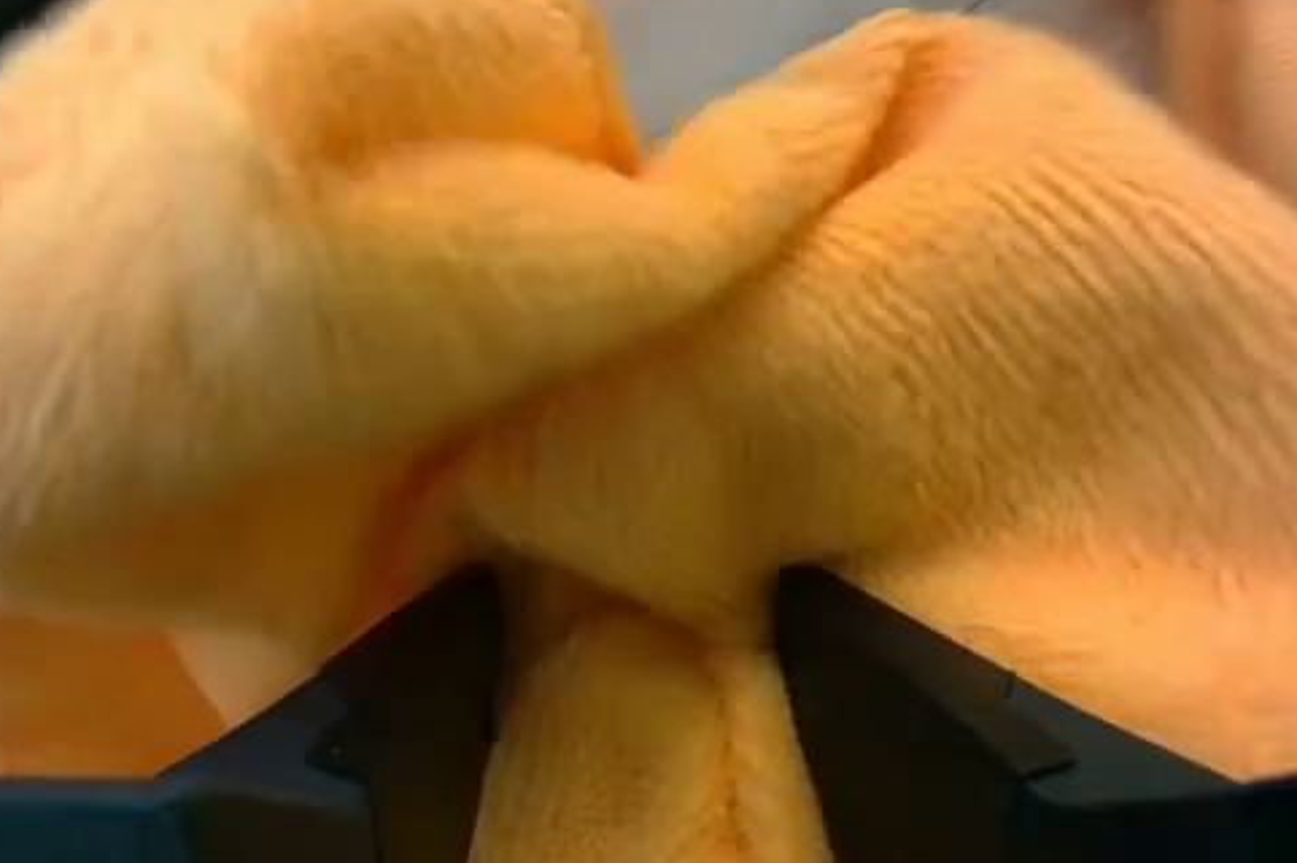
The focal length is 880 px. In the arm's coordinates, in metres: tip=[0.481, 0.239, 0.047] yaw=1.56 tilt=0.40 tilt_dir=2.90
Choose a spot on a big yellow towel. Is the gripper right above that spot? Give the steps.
Big yellow towel: at (322, 338)
Going straight down, the gripper lands at: (650, 611)
Gap right in the image ≈ -0.036 m
Gap up in the image ≈ 0.030 m
Image right, in the arm's axes = (cos(yaw), sin(yaw)) = (cos(1.56), sin(1.56)) = (0.011, 1.000)
Image up, in the arm's axes = (-sin(yaw), cos(yaw)) = (-1.000, 0.011)
Move = gap right × image right + gap up × image up = -0.036 × (0.011, 1.000) + 0.030 × (-1.000, 0.011) = (-0.030, -0.036) m
Target = tip + move = (0.481, 0.239) + (-0.030, -0.036) = (0.451, 0.203) m
Length of the move = √((-0.030)² + (-0.036)²) = 0.047 m
Lined up (within 0.02 m)? 0.047 ≥ 0.02, so no
